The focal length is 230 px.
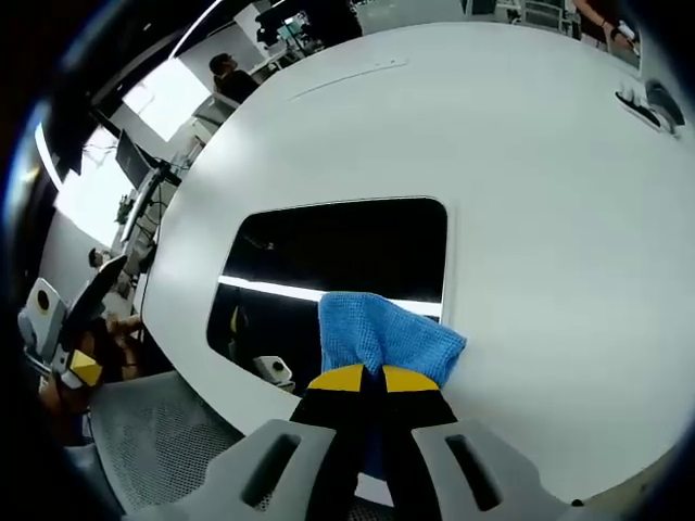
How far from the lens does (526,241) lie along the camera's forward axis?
124mm

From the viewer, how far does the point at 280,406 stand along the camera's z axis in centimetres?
14.4

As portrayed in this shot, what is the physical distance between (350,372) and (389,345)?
31mm

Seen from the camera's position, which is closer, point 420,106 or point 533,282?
point 533,282

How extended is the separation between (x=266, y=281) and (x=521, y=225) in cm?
21.1

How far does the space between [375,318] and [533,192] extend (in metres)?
0.153

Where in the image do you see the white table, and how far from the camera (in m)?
[521, 195], 0.136 m

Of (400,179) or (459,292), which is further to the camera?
(400,179)

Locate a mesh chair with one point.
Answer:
(163, 434)

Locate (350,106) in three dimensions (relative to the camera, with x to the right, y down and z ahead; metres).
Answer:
(-0.013, -0.231, 0.280)

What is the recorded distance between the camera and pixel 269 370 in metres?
0.158

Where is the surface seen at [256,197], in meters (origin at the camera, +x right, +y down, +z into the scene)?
(-0.132, -0.086, 0.265)

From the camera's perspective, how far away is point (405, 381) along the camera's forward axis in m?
0.086

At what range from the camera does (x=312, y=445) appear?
4.7 cm

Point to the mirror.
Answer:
(326, 255)

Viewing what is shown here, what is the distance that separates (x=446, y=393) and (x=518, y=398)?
46 mm

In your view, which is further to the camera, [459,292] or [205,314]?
[205,314]

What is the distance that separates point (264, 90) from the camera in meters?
0.642

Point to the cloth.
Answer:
(387, 339)

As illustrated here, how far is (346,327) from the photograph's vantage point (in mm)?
124

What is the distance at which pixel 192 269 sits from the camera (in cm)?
27.4
